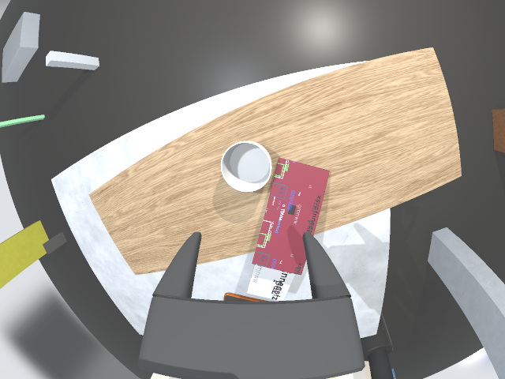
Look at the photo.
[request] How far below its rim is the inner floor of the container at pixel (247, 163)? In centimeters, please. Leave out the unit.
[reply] 3
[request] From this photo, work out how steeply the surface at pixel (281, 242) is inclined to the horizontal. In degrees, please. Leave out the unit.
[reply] 20
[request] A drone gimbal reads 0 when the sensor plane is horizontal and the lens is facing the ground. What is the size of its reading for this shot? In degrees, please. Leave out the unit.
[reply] 21
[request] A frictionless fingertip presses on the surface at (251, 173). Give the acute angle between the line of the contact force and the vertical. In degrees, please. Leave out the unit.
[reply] 0
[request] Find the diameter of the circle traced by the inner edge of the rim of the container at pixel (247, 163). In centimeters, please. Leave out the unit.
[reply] 6
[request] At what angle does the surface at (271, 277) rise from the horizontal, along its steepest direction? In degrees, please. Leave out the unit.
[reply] 0
